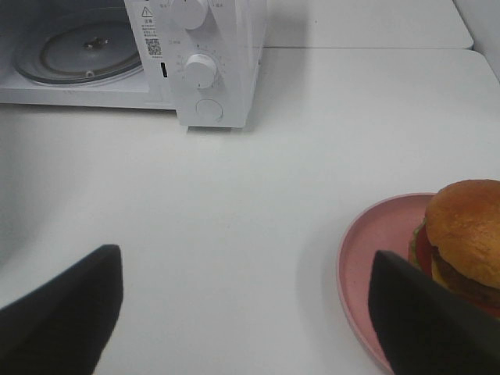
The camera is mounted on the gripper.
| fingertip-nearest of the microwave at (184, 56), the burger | The burger. |
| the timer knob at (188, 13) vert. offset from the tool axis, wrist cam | 3 inches up. |
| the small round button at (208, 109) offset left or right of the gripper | 2 inches to the left. |
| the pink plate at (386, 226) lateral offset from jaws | 5 inches to the right. |
